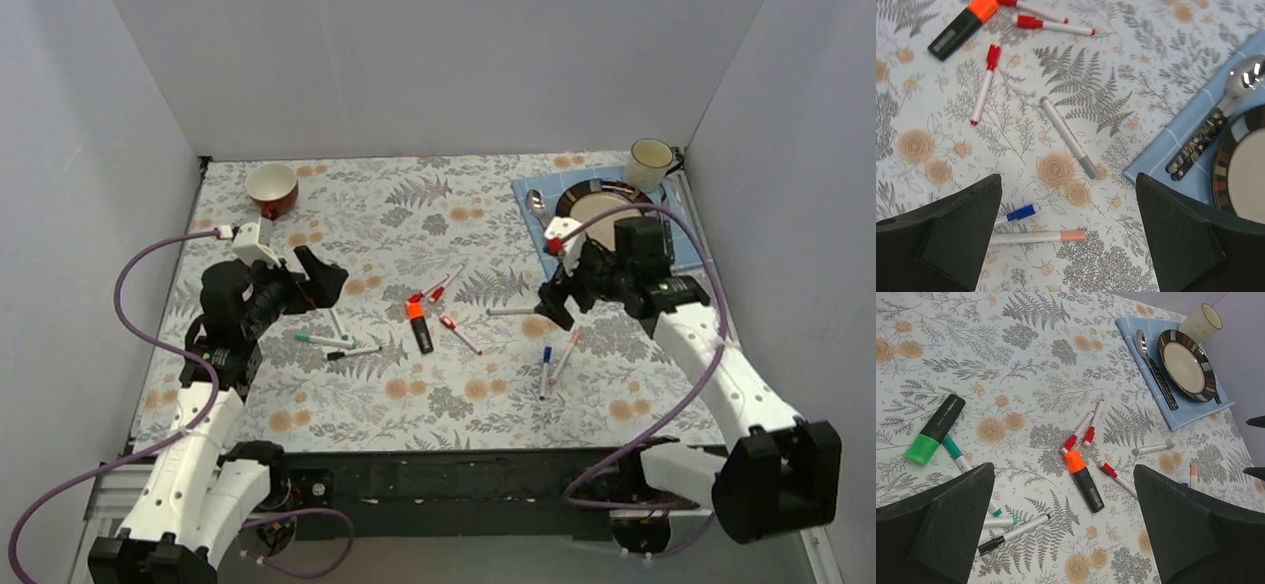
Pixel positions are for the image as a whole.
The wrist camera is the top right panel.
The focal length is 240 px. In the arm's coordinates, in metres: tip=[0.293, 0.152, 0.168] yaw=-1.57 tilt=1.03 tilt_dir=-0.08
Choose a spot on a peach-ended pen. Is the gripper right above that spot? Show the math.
Peach-ended pen: at (1037, 237)
Where the gripper would land: (1053, 182)
Error right in the image ≈ -0.018 m
Error up in the image ≈ -0.065 m
Image right, in the arm's axes = (cos(yaw), sin(yaw)) = (cos(-1.57), sin(-1.57)) = (0.001, -1.000)
Image up, in the arm's axes = (-sin(yaw), cos(yaw)) = (1.000, 0.001)
Move = error right · image right + error up · image up = -0.018 · (0.001, -1.000) + (-0.065) · (1.000, 0.001) = (-0.065, 0.018) m
Goal = tip + move = (0.293, 0.152) + (-0.065, 0.018) = (0.228, 0.170) m
Distance to move = √((-0.065)² + 0.018²) = 0.067 m
Lined up (within 0.02 m)? 0.067 ≥ 0.02, so no
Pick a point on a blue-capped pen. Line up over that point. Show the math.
Blue-capped pen: at (1020, 213)
Where the gripper would land: (1053, 182)
Error right in the image ≈ -0.039 m
Error up in the image ≈ -0.037 m
Image right, in the arm's axes = (cos(yaw), sin(yaw)) = (cos(-1.57), sin(-1.57)) = (0.001, -1.000)
Image up, in the arm's axes = (-sin(yaw), cos(yaw)) = (1.000, 0.001)
Move = error right · image right + error up · image up = -0.039 · (0.001, -1.000) + (-0.037) · (1.000, 0.001) = (-0.037, 0.039) m
Goal = tip + move = (0.293, 0.152) + (-0.037, 0.039) = (0.256, 0.191) m
Distance to move = √((-0.037)² + 0.039²) = 0.054 m
Lined up before moving (within 0.02 m)? 0.054 ≥ 0.02, so no
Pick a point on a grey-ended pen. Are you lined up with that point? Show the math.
Grey-ended pen: at (1069, 137)
Where the gripper would land: (1053, 182)
Error right in the image ≈ 0.020 m
Error up in the image ≈ 0.057 m
Image right, in the arm's axes = (cos(yaw), sin(yaw)) = (cos(-1.57), sin(-1.57)) = (0.001, -1.000)
Image up, in the arm's axes = (-sin(yaw), cos(yaw)) = (1.000, 0.001)
Move = error right · image right + error up · image up = 0.020 · (0.001, -1.000) + 0.057 · (1.000, 0.001) = (0.057, -0.020) m
Goal = tip + move = (0.293, 0.152) + (0.057, -0.020) = (0.350, 0.132) m
Distance to move = √(0.057² + (-0.020)²) = 0.060 m
Lined up (within 0.02 m)? 0.060 ≥ 0.02, so no
